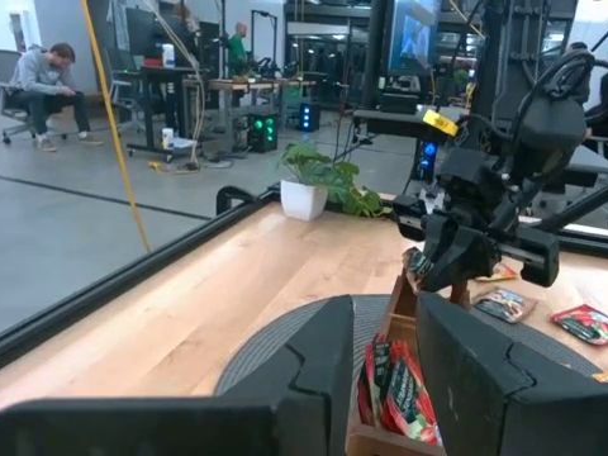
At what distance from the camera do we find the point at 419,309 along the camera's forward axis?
9.5cm

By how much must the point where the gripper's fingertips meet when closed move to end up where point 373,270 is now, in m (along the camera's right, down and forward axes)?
(0.077, 0.039, 0.460)

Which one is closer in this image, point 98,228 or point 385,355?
point 385,355

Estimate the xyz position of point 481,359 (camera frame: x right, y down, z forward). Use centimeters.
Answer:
(2.9, 2.1, 6.4)

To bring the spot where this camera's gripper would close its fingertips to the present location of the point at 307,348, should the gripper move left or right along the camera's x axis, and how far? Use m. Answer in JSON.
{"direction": "left", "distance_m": 0.020}

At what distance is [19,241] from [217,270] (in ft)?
8.261

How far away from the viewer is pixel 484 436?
0.063 meters

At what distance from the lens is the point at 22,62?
160.23 inches

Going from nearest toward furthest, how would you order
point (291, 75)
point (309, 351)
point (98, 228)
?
point (309, 351)
point (98, 228)
point (291, 75)

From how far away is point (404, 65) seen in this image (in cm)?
123.1

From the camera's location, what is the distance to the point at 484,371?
0.061 metres

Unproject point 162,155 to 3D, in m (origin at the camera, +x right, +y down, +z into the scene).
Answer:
(-1.547, -0.804, 4.701)

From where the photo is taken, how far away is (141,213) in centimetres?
306.7

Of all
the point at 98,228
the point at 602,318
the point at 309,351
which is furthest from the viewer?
the point at 98,228

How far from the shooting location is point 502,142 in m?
0.383

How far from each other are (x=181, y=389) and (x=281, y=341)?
0.103m

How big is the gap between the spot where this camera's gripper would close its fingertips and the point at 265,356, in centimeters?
30.4

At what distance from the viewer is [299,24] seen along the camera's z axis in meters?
4.645

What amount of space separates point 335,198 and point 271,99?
4.597 meters

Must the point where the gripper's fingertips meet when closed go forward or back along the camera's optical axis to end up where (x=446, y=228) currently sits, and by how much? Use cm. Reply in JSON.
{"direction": "forward", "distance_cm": 29.4}

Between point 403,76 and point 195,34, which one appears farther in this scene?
point 195,34

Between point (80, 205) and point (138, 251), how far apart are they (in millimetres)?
998

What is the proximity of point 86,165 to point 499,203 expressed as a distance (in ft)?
14.742

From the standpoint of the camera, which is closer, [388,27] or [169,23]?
[388,27]

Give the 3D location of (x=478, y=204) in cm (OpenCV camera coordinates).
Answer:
(17.2, -2.3, 39.1)

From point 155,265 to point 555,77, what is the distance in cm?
49.6

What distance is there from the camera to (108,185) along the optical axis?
3.673 metres
